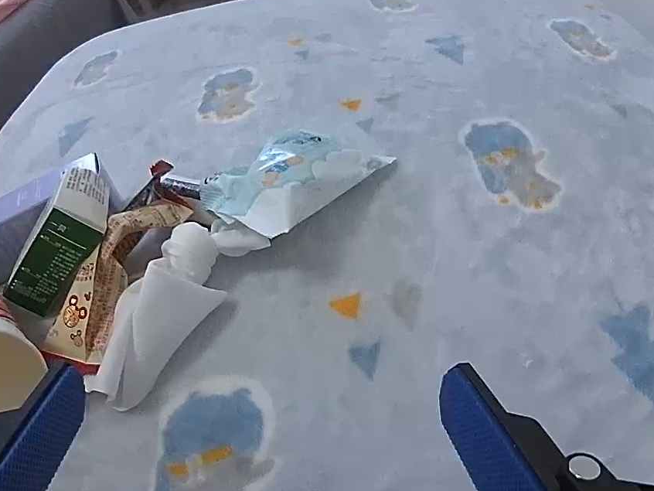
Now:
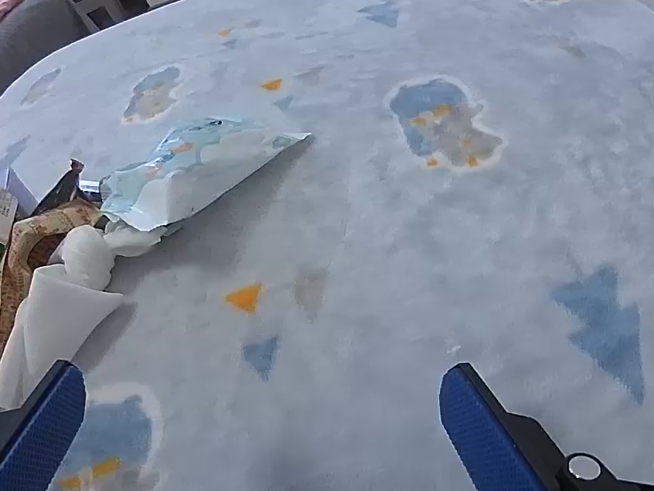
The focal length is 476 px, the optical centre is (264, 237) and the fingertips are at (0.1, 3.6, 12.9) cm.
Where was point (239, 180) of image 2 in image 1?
[337, 196]
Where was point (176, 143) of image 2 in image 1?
[285, 154]
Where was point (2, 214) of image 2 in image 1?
[99, 202]
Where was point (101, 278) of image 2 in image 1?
[204, 275]
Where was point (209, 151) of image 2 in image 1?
[319, 167]
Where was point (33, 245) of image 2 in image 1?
[123, 237]
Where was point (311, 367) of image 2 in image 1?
[412, 370]
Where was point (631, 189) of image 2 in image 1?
out of view
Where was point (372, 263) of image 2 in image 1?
[459, 284]
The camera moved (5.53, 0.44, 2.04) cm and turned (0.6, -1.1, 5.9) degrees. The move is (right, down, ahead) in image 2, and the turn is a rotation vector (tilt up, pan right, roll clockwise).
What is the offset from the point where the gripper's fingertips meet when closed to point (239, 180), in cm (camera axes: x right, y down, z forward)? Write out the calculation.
Same point in image 1: (337, 196)
Lens distortion: small
Corrected for the turn = (337, 196) rotated by (-0.6, 1.1, -5.9) degrees = (342, 193)
Shift in x = 342 - 239 = 103 px
Pixels from centre = 342 - 264 = 78 px
Depth = (focal length * move right - pixels from centre * move ahead) / shift = (476 * 5.53 - 78 * 2.04) / 103 = (2632.28 - 159.12) / 103 = 2473.16 / 103 = 24.0 cm
Right of the camera = (x - centre x) * depth / focal length = (239 - 264) * 24.0 / 476 = -1.3 cm
Down from the camera = (y - centre y) * depth / focal length = (180 - 237) * 24.0 / 476 = -2.9 cm
From the fingertips = (right, down, depth) - fingertips = (-1.3, -2.9, 24.0) - (0.1, 3.6, 12.9) = (-1.4, -6.5, 11.1) cm
Would closing now pinch that exact spot? no
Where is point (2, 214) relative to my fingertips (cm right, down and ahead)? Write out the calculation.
Same point in image 1: (99, 202)
Lens distortion: too large to triangulate
Depth: about 21.8 cm
Right of the camera: about -13.5 cm
Down from the camera: about -1.2 cm
From the fingertips = (right, down, depth) - fingertips = (-13.5, -1.2, 21.8) - (0.1, 3.6, 12.9) = (-13.6, -4.8, 8.9) cm
Would closing now pinch that exact spot? no
